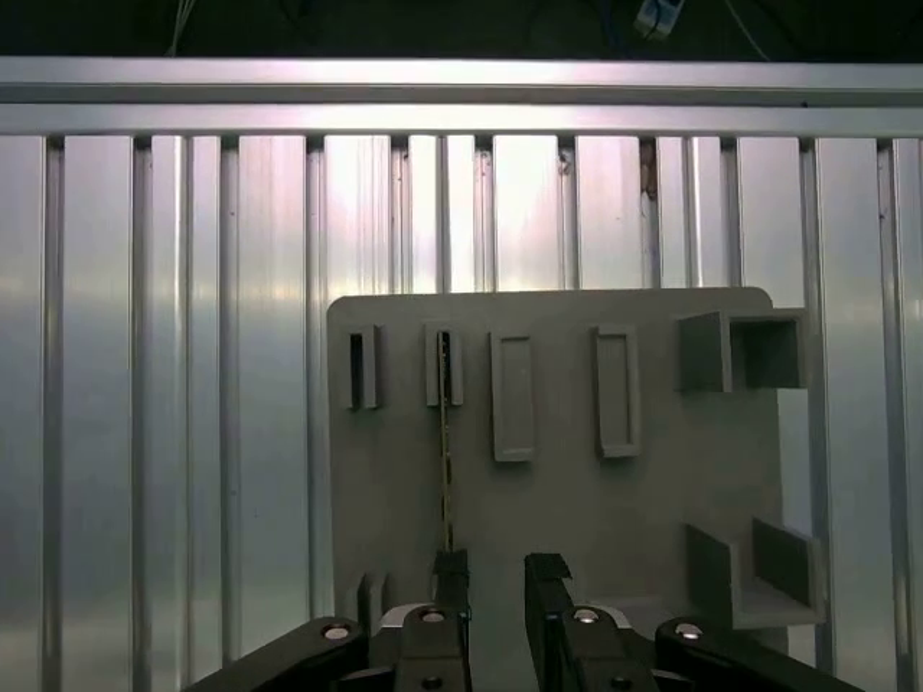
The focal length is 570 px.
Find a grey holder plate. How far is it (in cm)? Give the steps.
Location: (584, 457)
Endpoints: (333, 496), (779, 483)
Size in pixels = sqrt((779 - 333)**2 + (496 - 483)**2) = 446 px
True size ~ 20.4 cm
Depth = focal length * true size / size in pixels = 570 * 20.4 / 446 = 26.1 cm
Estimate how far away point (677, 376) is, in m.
0.261
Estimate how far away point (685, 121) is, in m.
0.274
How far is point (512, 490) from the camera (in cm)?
25.6
